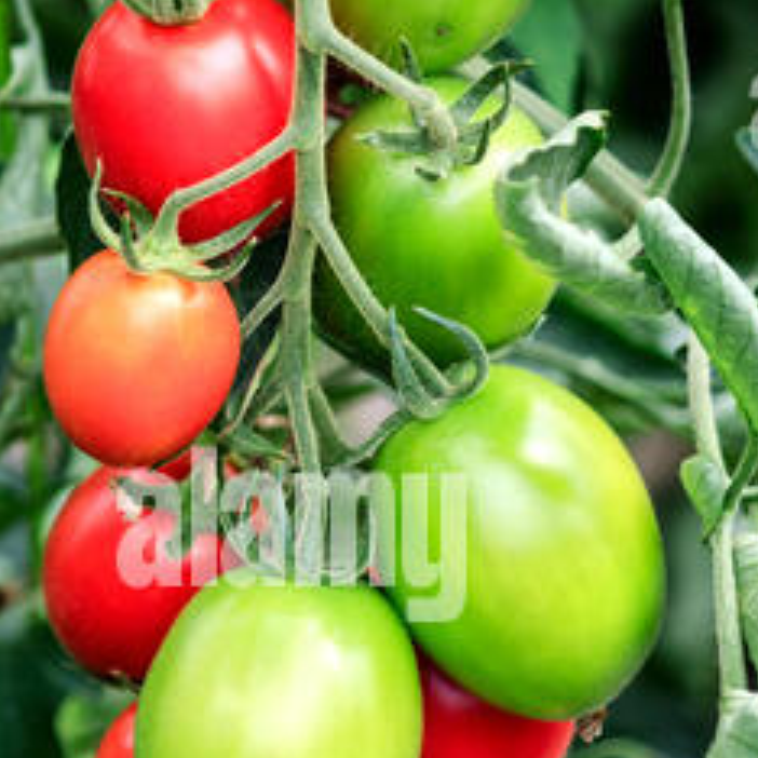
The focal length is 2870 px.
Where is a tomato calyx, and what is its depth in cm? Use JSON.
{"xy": [166, 241], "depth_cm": 41.7}
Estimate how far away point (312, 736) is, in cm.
41.8
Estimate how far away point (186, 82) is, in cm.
42.1
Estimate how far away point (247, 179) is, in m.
0.421
